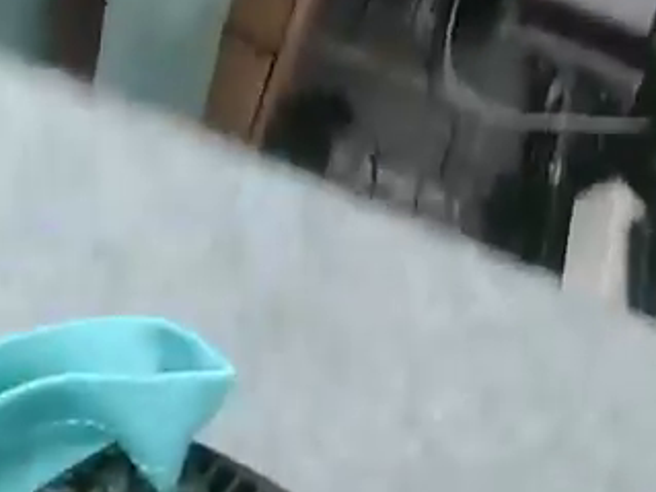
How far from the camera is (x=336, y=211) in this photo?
356mm

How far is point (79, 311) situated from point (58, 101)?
0.291 feet

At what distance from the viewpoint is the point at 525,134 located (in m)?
1.602

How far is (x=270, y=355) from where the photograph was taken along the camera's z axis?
12.34 inches

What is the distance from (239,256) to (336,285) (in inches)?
1.43

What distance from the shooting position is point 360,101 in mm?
1530

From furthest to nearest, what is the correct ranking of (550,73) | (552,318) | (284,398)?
1. (550,73)
2. (552,318)
3. (284,398)

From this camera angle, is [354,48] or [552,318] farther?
[354,48]

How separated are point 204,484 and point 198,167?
0.239 m

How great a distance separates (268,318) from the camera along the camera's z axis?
0.321m

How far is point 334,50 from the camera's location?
1.574 m

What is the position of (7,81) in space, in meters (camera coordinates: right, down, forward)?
(-0.118, -0.061, 0.341)

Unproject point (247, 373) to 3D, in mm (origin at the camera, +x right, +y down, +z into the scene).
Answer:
(-26, 42, 307)

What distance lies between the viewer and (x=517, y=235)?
1.469m

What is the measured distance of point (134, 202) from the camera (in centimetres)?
32.9

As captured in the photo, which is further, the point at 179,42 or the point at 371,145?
the point at 371,145

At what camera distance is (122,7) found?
3.105 feet

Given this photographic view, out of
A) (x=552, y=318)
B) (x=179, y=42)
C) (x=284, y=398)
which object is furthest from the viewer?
(x=179, y=42)

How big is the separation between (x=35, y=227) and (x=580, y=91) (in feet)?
4.966

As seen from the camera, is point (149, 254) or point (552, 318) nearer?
point (149, 254)

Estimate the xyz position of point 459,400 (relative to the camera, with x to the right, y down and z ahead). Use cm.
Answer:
(4.5, 5.4, 32.8)

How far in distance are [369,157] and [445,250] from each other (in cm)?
112.0

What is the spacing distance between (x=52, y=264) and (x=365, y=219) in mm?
119
